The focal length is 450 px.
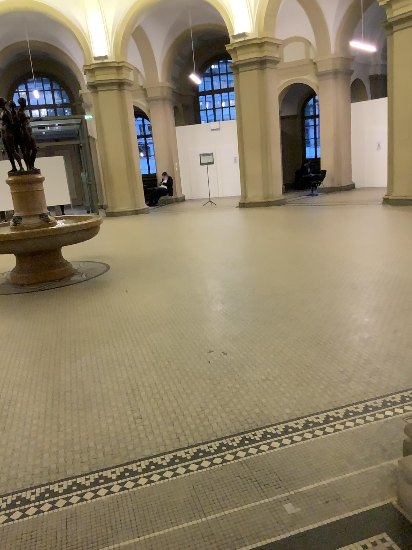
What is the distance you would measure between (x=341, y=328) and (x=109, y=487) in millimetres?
2306

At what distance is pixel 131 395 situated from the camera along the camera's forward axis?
116 inches

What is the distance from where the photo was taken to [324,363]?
124 inches

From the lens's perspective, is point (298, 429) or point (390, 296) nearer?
point (298, 429)

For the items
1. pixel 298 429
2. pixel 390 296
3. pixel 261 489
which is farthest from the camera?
pixel 390 296

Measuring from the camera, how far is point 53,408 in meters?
2.86

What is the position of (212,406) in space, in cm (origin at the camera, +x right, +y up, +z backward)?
(4, -82, -274)

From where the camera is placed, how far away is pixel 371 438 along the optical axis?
2.27m

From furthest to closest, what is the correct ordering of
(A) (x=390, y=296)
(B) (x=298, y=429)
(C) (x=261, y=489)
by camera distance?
1. (A) (x=390, y=296)
2. (B) (x=298, y=429)
3. (C) (x=261, y=489)

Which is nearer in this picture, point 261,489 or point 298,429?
point 261,489

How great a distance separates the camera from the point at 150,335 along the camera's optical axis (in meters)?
3.99

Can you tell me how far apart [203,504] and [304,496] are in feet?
1.42

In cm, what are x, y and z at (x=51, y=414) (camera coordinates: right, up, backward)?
(-94, -89, -279)

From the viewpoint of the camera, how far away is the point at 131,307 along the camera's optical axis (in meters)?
4.78

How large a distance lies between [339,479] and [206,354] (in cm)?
161

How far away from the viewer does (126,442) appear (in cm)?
243

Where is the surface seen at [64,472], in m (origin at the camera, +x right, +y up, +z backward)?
(-0.69, -1.00, -2.24)

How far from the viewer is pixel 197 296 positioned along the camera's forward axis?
4.94 meters

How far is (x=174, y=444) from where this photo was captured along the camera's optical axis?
238 centimetres

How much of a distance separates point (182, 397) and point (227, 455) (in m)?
0.67

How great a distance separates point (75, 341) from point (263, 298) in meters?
1.91

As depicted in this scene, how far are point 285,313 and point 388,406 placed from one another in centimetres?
172
